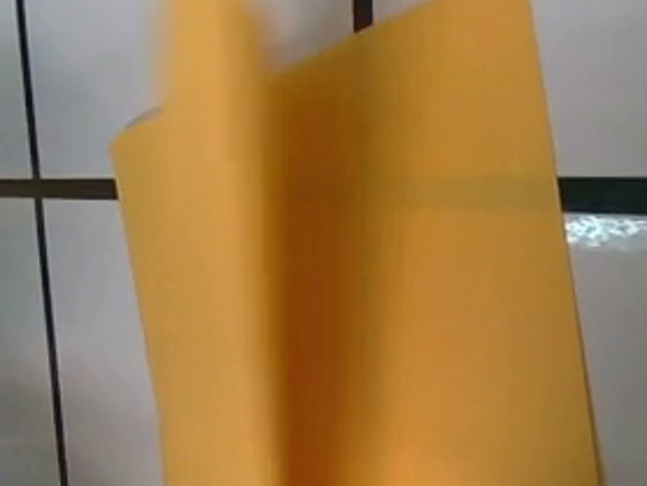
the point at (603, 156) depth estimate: 10 cm
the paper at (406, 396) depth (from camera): 12 cm
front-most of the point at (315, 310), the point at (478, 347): the point at (478, 347)
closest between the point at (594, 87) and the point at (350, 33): the point at (594, 87)
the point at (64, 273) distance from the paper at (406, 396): 10 cm
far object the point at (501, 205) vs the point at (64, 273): the point at (64, 273)
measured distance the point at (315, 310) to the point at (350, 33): 4 cm
